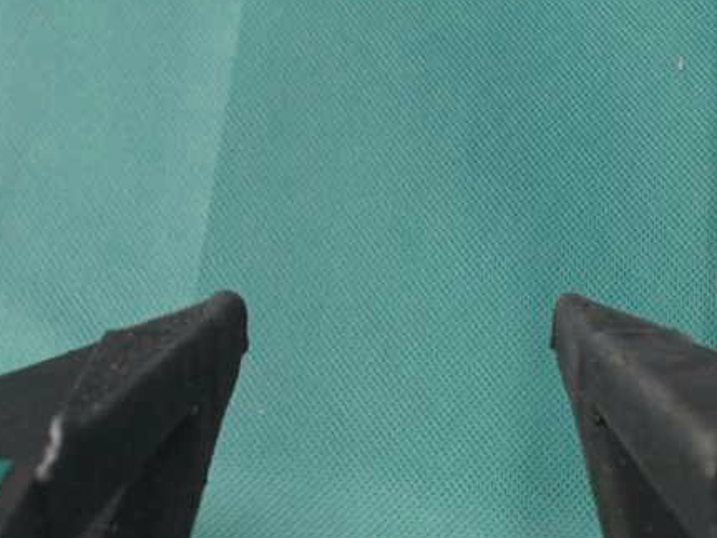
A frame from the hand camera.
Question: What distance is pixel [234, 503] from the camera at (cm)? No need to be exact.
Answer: Around 24 cm.

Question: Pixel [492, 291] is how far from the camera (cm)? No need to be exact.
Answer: Around 25 cm.

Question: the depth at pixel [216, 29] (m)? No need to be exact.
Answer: Around 0.27 m.

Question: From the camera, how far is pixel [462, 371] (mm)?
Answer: Around 244 mm.

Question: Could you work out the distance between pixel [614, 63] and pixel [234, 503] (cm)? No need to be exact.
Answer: Around 14 cm.

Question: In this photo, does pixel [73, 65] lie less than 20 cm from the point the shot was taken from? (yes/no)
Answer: No.

